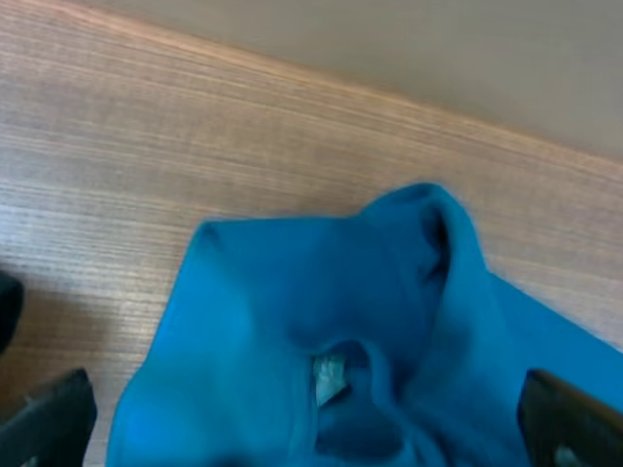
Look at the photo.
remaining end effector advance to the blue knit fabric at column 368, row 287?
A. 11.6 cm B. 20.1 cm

A

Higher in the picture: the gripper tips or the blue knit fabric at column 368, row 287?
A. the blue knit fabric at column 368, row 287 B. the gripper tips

A

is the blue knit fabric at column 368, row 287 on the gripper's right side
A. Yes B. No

A

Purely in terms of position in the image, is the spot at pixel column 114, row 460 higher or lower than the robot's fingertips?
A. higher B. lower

B

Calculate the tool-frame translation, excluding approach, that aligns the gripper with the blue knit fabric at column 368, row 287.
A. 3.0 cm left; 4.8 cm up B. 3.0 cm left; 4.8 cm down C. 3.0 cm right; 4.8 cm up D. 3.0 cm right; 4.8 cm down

D

